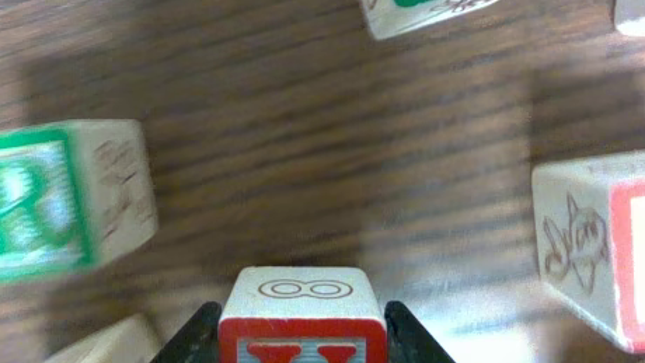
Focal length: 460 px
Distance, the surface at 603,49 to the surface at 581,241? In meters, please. ~0.047 m
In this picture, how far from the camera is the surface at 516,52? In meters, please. ~0.108 m
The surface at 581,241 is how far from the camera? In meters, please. ~0.094 m
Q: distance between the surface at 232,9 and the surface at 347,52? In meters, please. ~0.029 m
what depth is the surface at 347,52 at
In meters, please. ~0.108 m
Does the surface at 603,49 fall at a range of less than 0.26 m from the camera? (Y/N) Y
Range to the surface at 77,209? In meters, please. ~0.082 m
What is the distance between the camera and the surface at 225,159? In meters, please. ~0.111 m
